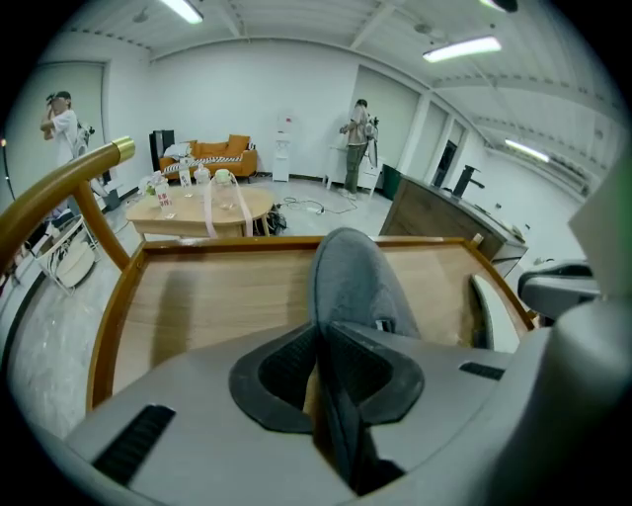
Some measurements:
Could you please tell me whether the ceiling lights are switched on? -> Yes, they are on.
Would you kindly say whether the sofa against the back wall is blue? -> No, the sofa is orange.
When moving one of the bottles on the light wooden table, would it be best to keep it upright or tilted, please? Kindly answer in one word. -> Upright
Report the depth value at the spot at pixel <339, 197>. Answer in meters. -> 2.40
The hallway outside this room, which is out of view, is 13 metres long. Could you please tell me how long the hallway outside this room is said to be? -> The hallway is said to be 13 metres long.
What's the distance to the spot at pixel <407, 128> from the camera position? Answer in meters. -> 2.48
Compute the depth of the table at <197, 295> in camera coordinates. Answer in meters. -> 0.12
